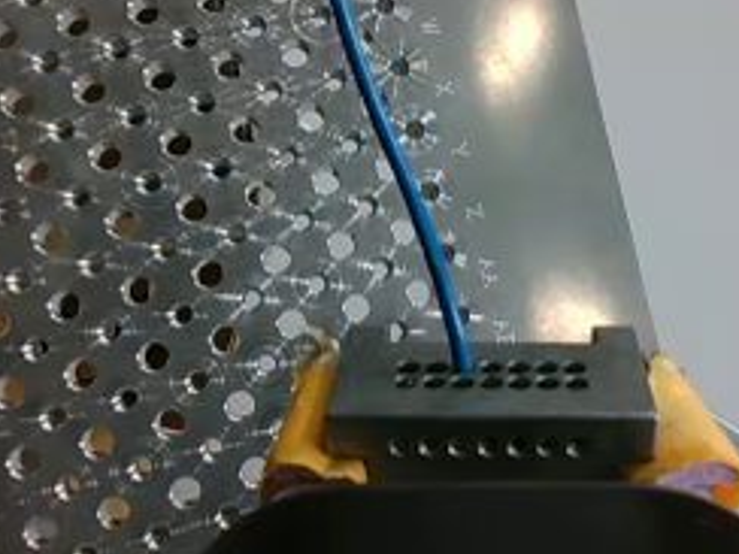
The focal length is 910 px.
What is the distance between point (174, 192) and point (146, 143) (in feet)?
0.05

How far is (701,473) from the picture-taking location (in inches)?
4.17

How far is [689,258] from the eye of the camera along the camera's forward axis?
0.31 metres

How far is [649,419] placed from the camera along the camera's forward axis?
106 millimetres

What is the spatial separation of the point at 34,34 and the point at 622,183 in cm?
18.8

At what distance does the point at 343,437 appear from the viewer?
0.363 ft

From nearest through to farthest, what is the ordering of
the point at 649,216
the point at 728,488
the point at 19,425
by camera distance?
the point at 728,488 → the point at 19,425 → the point at 649,216

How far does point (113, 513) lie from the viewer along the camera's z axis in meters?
0.27

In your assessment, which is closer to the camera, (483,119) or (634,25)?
(483,119)

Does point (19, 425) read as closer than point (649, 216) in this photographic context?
Yes

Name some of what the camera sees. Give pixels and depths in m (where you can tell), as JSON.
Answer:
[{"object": "blue cable", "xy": [392, 137]}, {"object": "black connector", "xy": [492, 410], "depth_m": 0.109}]

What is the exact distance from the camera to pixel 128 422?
273 mm

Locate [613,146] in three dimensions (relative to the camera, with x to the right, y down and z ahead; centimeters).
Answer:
(8.3, -4.5, 30.4)

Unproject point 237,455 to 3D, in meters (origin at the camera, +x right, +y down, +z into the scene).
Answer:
(-0.038, 0.052, 0.275)

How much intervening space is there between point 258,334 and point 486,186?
0.08m

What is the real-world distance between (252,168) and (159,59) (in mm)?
42

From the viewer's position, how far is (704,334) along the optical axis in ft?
1.00

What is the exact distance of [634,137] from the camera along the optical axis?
12.02 inches
